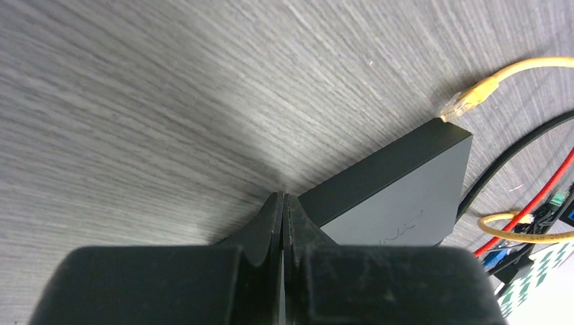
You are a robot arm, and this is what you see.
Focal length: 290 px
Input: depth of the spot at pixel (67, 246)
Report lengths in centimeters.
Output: 11.8 centimeters
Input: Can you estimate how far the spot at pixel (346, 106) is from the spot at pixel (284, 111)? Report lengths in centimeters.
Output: 3.5 centimeters
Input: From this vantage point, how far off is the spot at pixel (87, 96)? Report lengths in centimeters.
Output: 9.5 centimeters
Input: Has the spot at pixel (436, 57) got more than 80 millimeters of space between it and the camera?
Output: yes
